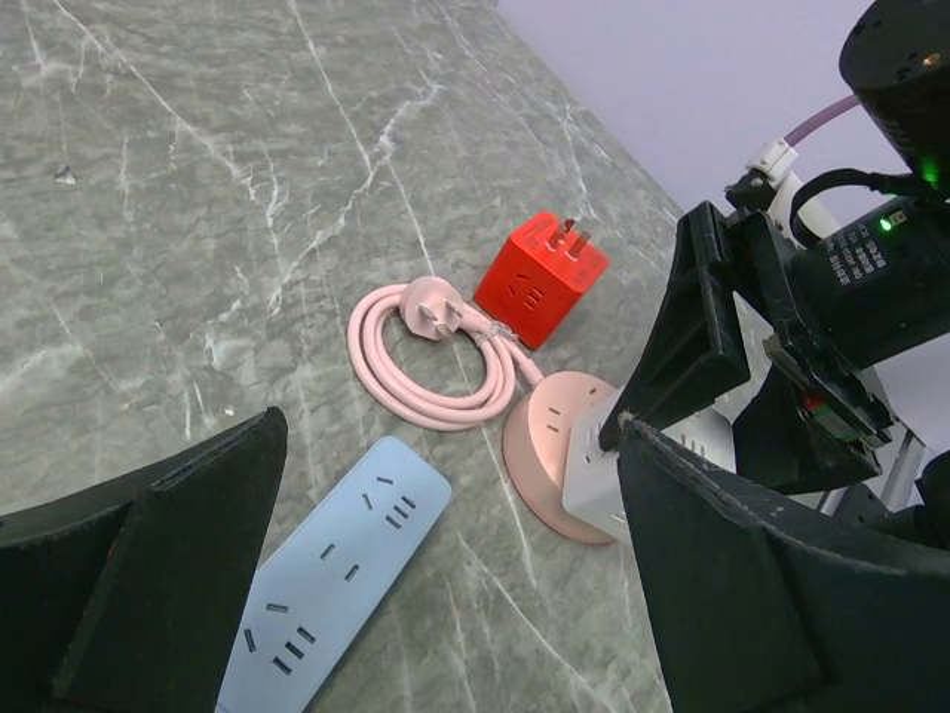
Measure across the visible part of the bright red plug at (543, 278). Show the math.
Physical size ≈ 5.8 cm
Opposite edges: (504, 244), (574, 304)
Size in the image = sqrt((574 - 504)^2 + (304 - 244)^2) = 92 px
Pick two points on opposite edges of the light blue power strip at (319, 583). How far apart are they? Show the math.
Physical size ≈ 4.3 cm
Opposite edges: (274, 552), (367, 617)
Size in the image = sqrt((367 - 274)^2 + (617 - 552)^2) = 113 px
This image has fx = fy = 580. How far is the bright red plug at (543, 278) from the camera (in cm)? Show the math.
Distance from the camera = focal length * physical size / size in the image = 580 * 5.8 / 92 = 36.6 cm
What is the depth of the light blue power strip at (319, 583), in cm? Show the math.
Distance from the camera = focal length * physical size / size in the image = 580 * 4.3 / 113 = 22.1 cm
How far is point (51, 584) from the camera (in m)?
0.069
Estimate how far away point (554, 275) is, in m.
0.361
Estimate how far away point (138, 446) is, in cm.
24.3
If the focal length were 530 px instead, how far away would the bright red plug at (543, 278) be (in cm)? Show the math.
Distance from the camera = focal length * physical size / size in the image = 530 * 5.8 / 92 = 33.4 cm
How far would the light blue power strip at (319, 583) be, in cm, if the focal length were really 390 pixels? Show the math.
Distance from the camera = focal length * physical size / size in the image = 390 * 4.3 / 113 = 14.8 cm
